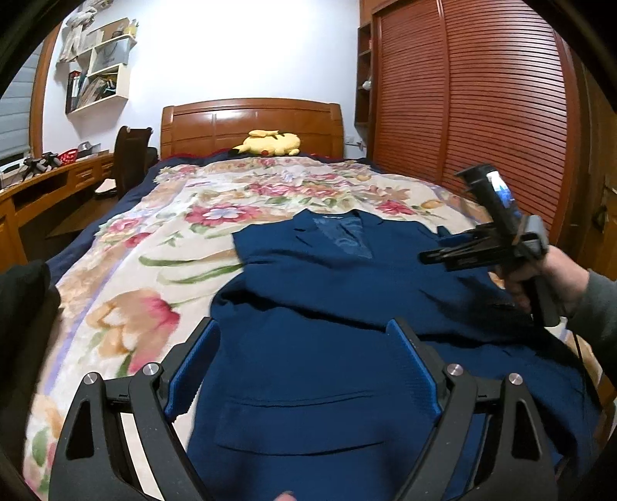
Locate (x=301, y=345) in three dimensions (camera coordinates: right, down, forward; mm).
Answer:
(0, 78, 205)

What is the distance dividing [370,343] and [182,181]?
3.590ft

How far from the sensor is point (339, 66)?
1426 millimetres

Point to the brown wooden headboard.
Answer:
[251, 123]

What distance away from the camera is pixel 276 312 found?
24.7 cm

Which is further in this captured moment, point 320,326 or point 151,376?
point 320,326

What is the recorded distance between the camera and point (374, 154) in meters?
1.462

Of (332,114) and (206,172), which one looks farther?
(332,114)

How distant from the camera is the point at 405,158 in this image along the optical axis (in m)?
1.170

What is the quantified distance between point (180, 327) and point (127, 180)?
1.048m

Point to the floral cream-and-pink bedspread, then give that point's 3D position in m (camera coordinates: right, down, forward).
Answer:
(162, 239), at (-0.282, -0.040, 0.424)

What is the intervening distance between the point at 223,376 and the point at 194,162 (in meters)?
1.444

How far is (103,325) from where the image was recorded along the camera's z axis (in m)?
0.211

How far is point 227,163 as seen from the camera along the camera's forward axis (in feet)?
4.024

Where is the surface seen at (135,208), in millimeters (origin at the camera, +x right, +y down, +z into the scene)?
(-559, -170, 648)

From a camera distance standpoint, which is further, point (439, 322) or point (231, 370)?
point (439, 322)

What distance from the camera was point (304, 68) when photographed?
1391mm

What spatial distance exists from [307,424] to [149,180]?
1307 mm

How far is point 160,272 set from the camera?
32.3cm
